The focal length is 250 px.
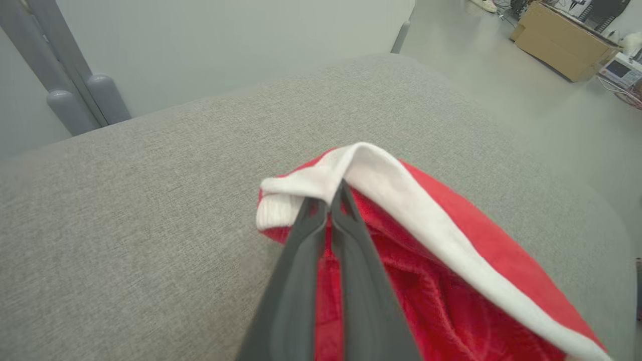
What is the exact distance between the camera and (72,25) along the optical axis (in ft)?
1.156

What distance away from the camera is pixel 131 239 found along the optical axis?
16.0cm

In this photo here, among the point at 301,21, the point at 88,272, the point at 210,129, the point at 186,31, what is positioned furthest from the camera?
the point at 301,21

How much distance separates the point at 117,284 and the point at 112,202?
0.063m

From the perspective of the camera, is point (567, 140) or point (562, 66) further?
point (562, 66)

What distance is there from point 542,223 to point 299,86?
12.76 inches

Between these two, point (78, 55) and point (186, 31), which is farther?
point (186, 31)

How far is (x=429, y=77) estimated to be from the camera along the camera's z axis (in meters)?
0.412

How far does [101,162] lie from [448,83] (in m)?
0.487

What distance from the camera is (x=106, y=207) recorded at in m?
0.171

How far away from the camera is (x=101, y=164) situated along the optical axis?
196 mm

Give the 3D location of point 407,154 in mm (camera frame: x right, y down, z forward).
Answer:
(95, -21, 269)

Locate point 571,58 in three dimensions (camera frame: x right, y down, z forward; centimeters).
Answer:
(171.7, -78.7, 158.8)

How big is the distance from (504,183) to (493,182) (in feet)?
0.056

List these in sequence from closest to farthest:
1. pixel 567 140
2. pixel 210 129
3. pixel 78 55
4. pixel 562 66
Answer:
1. pixel 210 129
2. pixel 78 55
3. pixel 567 140
4. pixel 562 66

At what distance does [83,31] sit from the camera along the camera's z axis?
367mm

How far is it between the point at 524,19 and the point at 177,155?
2499 millimetres

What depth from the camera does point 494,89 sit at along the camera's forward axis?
1328 millimetres

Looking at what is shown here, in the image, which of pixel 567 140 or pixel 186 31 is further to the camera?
pixel 567 140

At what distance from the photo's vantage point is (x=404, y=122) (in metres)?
0.305

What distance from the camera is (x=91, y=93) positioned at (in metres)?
0.427

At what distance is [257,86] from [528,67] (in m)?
2.094

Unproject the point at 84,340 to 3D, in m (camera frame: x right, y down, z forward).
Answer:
(-0.128, 0.091, 0.123)
